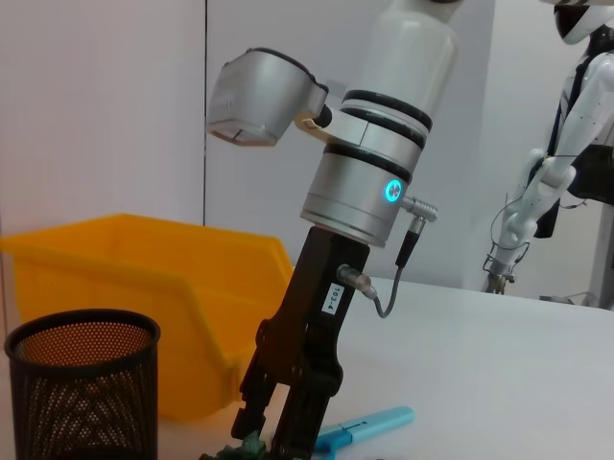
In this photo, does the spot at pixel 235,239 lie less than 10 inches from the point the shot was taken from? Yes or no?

no

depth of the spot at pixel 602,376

Estimated at 21.9 inches.

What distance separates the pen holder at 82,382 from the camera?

Close to 11.8 inches.

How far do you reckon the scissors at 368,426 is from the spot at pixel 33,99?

They're about 16.4 inches apart.

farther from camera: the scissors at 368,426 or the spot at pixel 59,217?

The spot at pixel 59,217 is the farther one.

